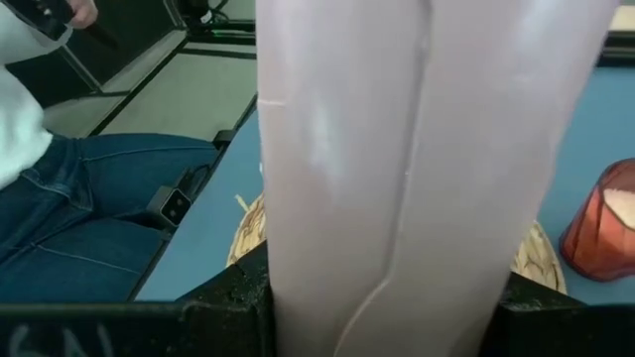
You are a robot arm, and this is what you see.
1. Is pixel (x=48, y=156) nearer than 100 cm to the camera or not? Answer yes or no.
yes
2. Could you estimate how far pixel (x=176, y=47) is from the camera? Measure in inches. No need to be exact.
92 in
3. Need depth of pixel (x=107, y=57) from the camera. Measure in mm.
2125 mm
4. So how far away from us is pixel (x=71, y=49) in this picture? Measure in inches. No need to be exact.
76 in
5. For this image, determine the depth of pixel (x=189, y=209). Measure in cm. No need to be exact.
46 cm
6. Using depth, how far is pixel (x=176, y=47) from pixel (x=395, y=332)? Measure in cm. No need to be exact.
272 cm
